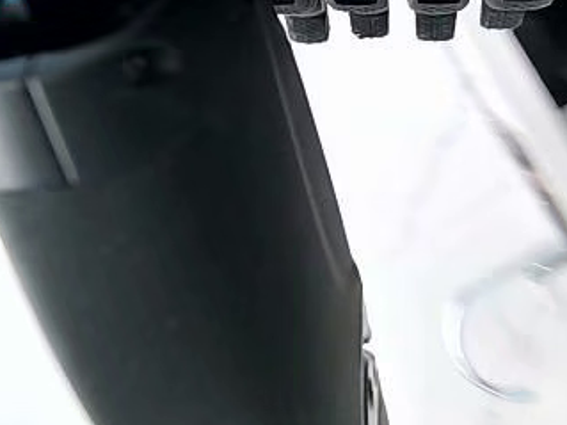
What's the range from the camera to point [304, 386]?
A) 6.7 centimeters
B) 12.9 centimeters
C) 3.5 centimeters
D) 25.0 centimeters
A

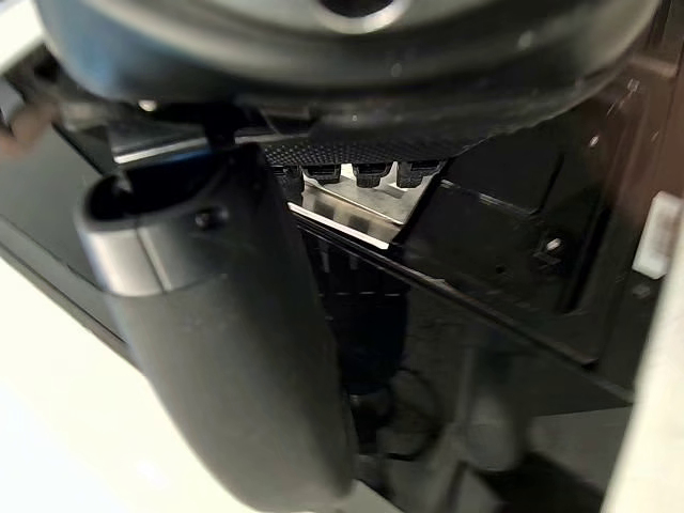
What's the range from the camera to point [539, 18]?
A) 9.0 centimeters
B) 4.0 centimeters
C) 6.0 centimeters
B

